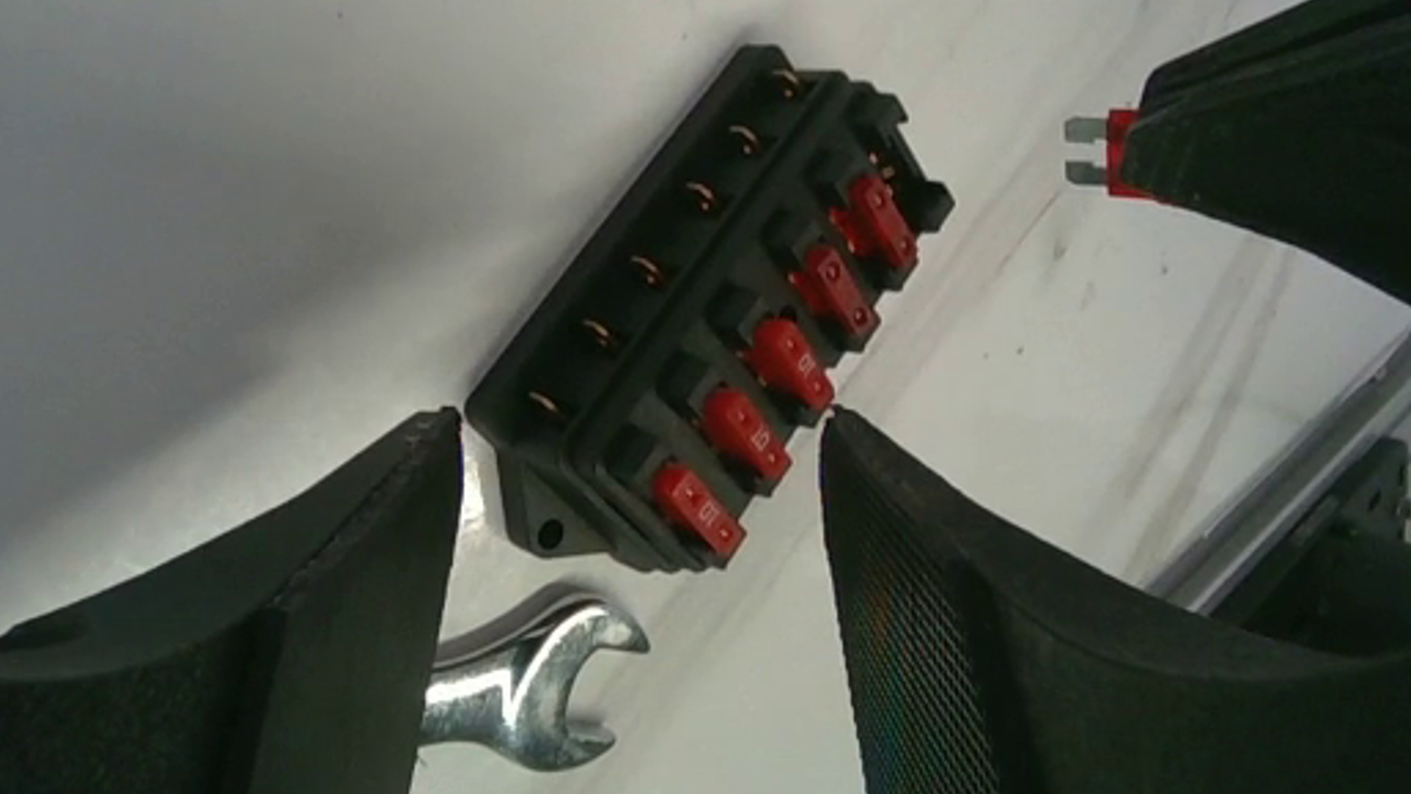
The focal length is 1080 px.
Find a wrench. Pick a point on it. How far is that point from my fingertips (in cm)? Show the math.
Where the fingertips would meet: at (594, 423), depth: about 15.0 cm
Wrench: at (503, 693), depth: about 18.7 cm
Forward = object depth - fingertip depth = 18.7 - 15.0 = 3.7 cm
Right of the fingertips: about -1.8 cm
Down from the fingertips: about 5.2 cm
Straight-line distance = sqrt(forward^2 + right^2 + down^2) = sqrt(3.7^2 + (-1.8)^2 + 5.2^2) = 6.6 cm
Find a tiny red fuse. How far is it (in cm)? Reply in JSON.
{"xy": [739, 432], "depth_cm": 17.4}
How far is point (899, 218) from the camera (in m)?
0.19
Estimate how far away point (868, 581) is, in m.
0.12
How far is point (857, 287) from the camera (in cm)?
20.0
